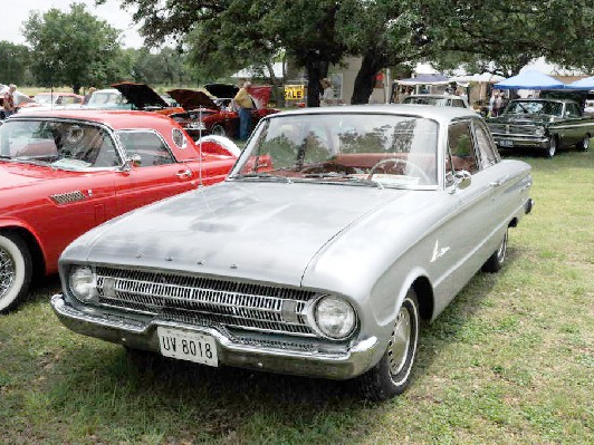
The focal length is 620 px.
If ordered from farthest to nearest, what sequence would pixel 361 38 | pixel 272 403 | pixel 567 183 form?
pixel 361 38, pixel 567 183, pixel 272 403

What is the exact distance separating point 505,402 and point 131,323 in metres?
2.05

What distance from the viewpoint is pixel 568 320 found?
15.0 ft

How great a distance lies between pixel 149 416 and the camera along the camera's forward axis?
10.5 feet

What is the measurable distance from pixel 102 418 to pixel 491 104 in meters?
29.5

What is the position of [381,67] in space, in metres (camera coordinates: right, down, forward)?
(2.74, -5.04, 19.94)

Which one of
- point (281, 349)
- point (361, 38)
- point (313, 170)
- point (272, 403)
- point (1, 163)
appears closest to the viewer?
point (281, 349)

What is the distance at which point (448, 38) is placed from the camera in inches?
618

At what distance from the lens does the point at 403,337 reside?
132 inches

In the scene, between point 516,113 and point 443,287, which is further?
point 516,113

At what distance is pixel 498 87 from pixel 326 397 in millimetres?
24835

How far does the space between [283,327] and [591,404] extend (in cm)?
181

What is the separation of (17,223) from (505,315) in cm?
369

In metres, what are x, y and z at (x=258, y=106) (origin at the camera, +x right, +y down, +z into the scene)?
(-1.22, -3.68, 19.52)

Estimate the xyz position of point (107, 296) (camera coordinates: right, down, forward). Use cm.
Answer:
(-100, 39, 325)

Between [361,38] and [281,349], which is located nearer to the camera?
[281,349]

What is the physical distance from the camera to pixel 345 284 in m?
2.68

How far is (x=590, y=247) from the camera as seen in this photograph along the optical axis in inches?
265

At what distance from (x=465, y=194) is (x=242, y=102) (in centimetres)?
1406

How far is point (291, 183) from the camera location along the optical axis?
4110mm

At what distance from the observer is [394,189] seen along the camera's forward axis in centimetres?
387

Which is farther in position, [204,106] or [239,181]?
[204,106]

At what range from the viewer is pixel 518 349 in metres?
4.04
